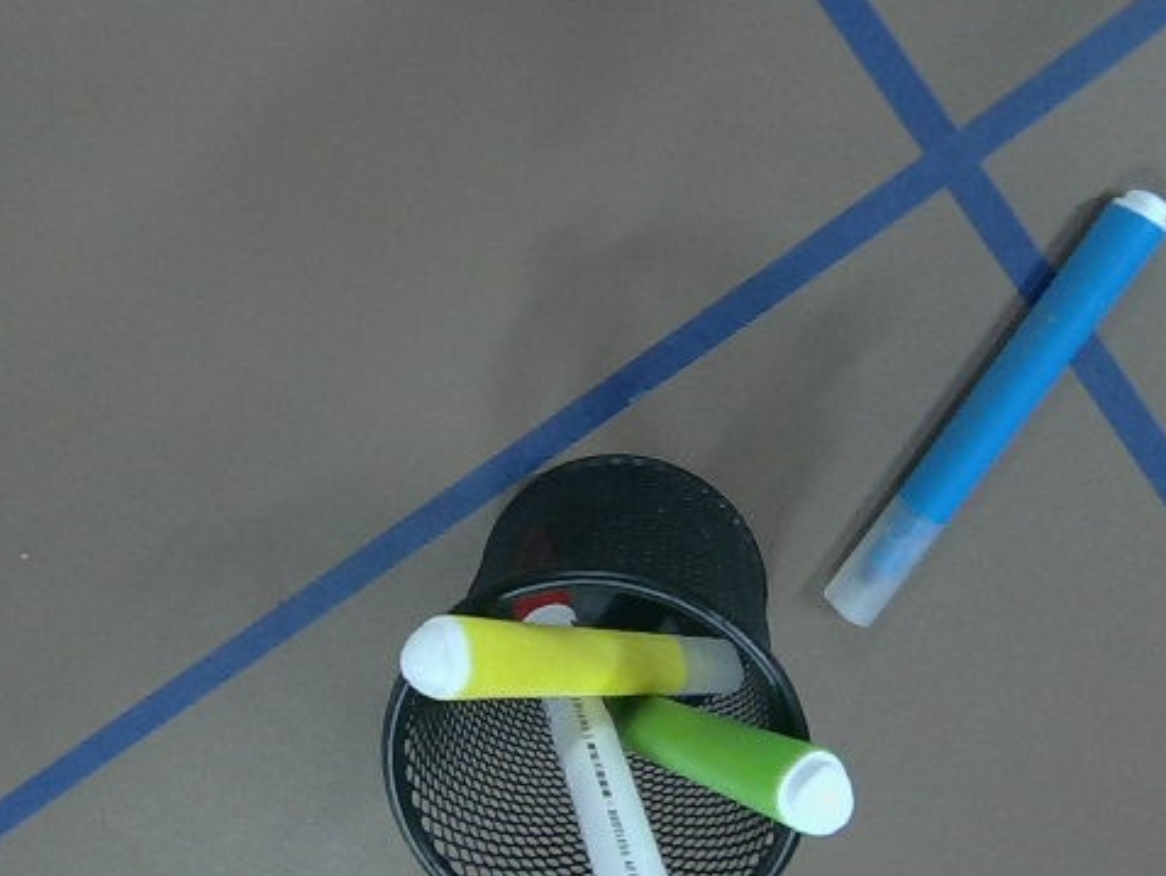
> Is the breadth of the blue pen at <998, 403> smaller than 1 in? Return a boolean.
True
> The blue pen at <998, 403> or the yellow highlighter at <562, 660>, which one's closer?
Closer: the yellow highlighter
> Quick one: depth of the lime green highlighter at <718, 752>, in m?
It's roughly 0.230 m from the lens.
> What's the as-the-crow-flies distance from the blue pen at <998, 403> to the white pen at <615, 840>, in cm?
Looks like 15.0 cm.
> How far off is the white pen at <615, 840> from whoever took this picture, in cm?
Looks like 23.2 cm.
